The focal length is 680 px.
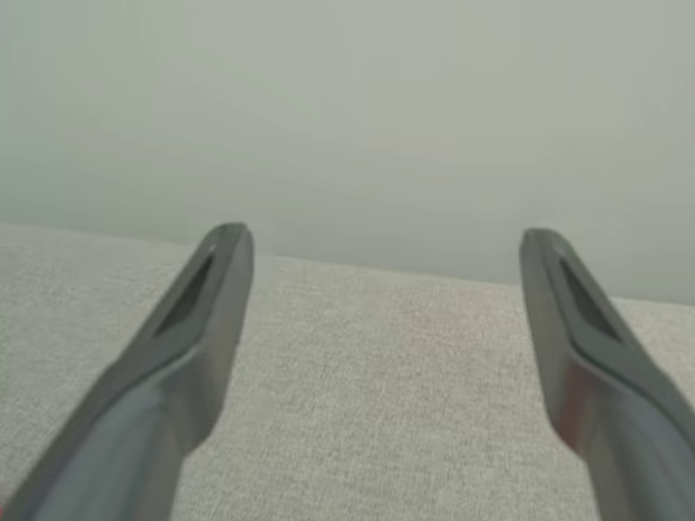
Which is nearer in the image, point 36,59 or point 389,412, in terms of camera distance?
point 389,412

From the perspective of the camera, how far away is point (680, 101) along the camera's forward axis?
1.807 ft

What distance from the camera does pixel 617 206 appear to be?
2.004ft

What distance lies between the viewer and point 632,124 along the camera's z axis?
0.57 m

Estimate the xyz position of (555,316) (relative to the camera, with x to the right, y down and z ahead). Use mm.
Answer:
(27, 7, 90)

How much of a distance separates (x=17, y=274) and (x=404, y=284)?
0.848 feet

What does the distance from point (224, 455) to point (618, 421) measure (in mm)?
266

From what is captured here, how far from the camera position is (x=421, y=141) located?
62.9cm

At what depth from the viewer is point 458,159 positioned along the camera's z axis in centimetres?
62.8

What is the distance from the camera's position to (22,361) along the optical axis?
1.224 ft

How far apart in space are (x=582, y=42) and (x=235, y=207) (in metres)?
0.38

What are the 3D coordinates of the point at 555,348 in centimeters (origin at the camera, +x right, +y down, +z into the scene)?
(2.6, 1.1, 8.8)

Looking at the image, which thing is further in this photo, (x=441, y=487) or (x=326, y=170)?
(x=326, y=170)

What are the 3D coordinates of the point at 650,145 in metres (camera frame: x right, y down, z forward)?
(0.262, -0.100, 0.576)

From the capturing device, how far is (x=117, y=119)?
0.72 m

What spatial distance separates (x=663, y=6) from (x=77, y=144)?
0.61 m

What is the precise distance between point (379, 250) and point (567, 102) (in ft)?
0.77

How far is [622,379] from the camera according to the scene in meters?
0.08

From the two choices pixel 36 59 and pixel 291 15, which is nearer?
pixel 291 15

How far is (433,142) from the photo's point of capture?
24.70 inches

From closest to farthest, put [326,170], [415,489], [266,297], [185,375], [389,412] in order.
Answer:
[185,375] < [415,489] < [389,412] < [266,297] < [326,170]

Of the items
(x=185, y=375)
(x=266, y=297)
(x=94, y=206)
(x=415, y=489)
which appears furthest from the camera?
(x=94, y=206)

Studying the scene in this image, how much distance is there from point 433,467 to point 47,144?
0.63 m
